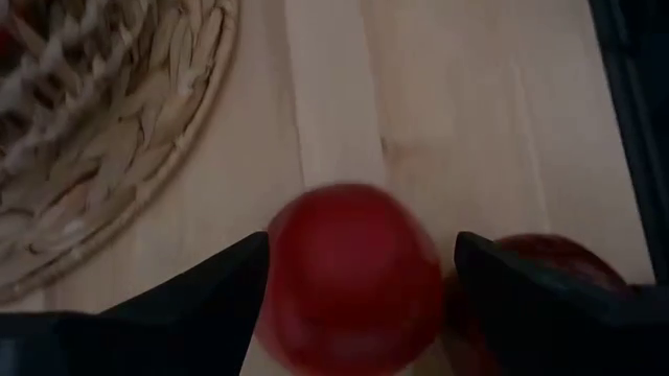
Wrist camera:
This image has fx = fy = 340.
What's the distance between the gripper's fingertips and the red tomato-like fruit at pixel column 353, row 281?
About 0.5 in straight-line.
